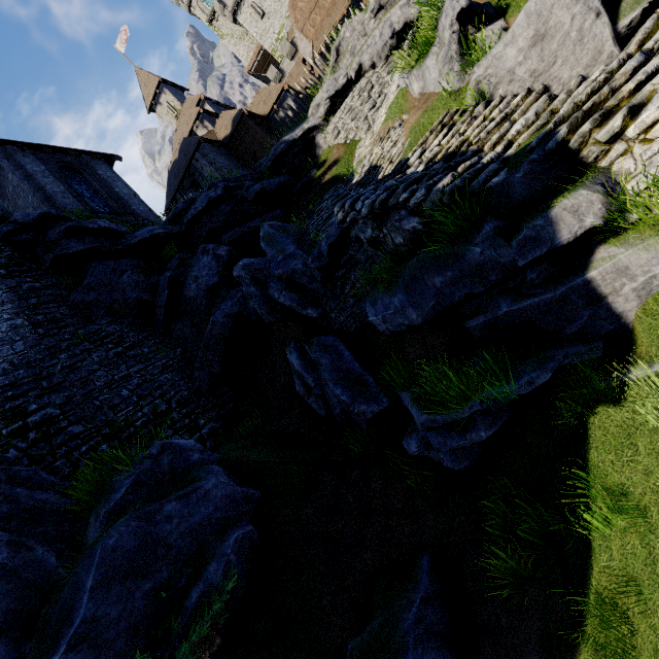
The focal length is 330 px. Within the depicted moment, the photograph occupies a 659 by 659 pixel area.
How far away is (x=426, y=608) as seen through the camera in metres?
5.07

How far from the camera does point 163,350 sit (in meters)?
14.1

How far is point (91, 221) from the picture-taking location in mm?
15109

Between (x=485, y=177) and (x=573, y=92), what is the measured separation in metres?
2.31

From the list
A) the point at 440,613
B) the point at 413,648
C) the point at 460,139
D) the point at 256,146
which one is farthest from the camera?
the point at 256,146

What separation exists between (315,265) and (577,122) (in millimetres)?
6026

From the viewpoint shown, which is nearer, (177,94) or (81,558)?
(81,558)

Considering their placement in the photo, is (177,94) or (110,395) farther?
(177,94)

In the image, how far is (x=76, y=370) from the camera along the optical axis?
1201 cm

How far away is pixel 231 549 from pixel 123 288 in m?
12.3

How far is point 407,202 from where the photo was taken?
6242mm

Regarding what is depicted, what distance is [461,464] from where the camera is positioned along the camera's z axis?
6074mm

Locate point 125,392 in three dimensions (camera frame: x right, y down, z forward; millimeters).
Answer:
(-7604, 2356, 12258)

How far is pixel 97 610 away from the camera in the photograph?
5.28 m

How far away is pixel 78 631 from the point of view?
5.08 metres

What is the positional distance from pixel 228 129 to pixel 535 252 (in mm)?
29710

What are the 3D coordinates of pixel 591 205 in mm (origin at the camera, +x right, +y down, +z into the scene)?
(3007, -1424, 3781)

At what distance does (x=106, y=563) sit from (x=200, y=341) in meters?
10.0

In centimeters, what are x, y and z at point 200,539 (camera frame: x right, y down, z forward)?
(-258, 418, 658)

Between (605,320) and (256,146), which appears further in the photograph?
(256,146)

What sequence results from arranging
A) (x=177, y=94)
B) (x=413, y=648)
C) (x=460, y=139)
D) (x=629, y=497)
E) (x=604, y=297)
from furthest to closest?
(x=177, y=94), (x=460, y=139), (x=413, y=648), (x=604, y=297), (x=629, y=497)

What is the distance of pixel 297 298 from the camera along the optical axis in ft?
36.6

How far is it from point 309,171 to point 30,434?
17.5 m
